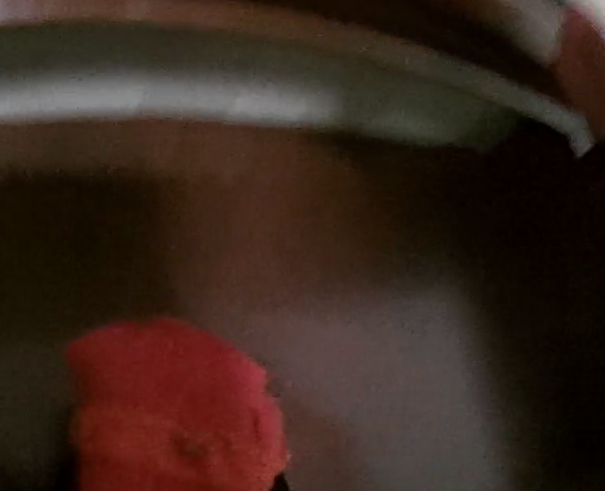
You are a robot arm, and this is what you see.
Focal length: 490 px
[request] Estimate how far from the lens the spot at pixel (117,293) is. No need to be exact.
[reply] ~18 centimeters
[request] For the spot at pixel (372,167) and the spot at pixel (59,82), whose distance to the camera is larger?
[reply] the spot at pixel (372,167)
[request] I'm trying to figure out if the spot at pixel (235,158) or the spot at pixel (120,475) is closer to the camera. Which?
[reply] the spot at pixel (120,475)
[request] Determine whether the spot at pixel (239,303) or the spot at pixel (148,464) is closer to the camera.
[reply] the spot at pixel (148,464)
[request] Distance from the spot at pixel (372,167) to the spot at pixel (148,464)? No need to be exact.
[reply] ~24 centimeters
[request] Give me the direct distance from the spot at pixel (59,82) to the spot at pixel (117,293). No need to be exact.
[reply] ~11 centimeters
